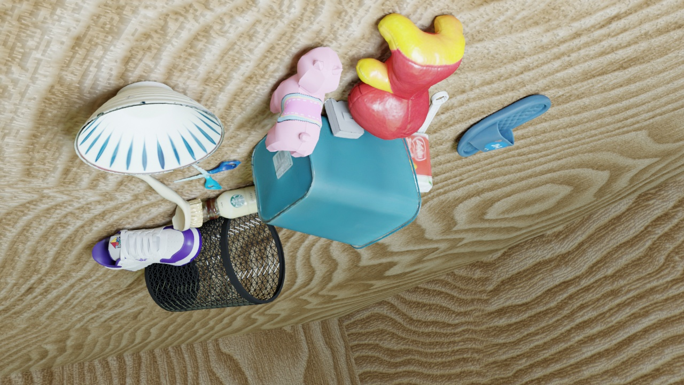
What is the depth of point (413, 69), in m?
0.65
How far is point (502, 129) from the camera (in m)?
0.98
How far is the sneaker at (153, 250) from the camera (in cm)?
99.6
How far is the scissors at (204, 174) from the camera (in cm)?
88.1
